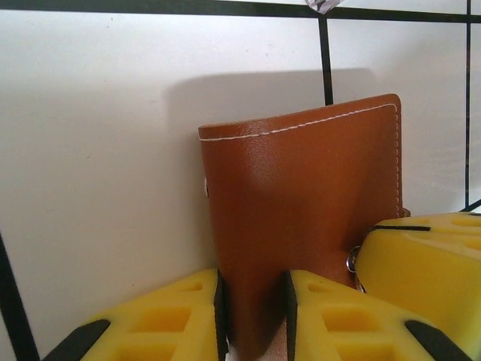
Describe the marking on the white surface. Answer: Black lines cross the white surface in a grid-like pattern.
On the wrist camera, does the arm need to shift up or down to be pointed dead at the card holder at (306,216)? Answer in a sentence. Answer: It's up.
Checking alignment with the card holder at (306,216): does the arm go left or right? Answer in a sentence. Answer: The answer is right.
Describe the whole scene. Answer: A brown leather-like item with pale stitching along its edges is between the yellow and black fingers of a gripper. Beside it on the right is a yellow object with a small metal ring near it. They are over a white surface with black lines, and part of a small pale object shows at the top edge.
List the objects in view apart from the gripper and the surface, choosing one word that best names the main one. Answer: Wallet
